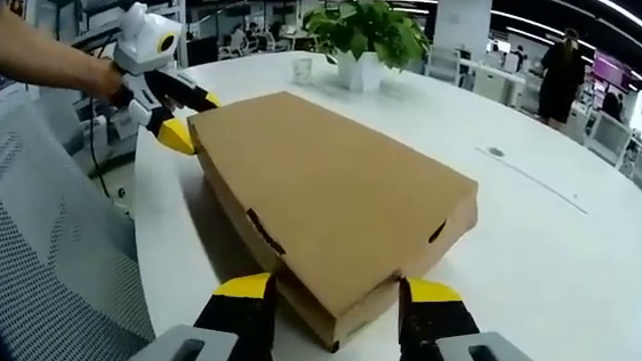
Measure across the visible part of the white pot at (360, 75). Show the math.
Actual size ≈ 13.7 cm
Edge pixels: (338, 71), (382, 71)
Size in pixels = 382 - 338 = 44 px
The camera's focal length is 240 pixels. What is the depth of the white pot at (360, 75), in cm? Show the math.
Distance from the camera = focal length · actual size / size in pixels = 240 · 13.7 / 44 = 74.7 cm
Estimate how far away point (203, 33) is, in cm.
504.4
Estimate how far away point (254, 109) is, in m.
0.268
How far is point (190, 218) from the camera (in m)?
0.242
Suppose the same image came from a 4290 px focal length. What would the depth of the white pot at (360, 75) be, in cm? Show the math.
Distance from the camera = focal length · actual size / size in pixels = 4290 · 13.7 / 44 = 1335.8 cm
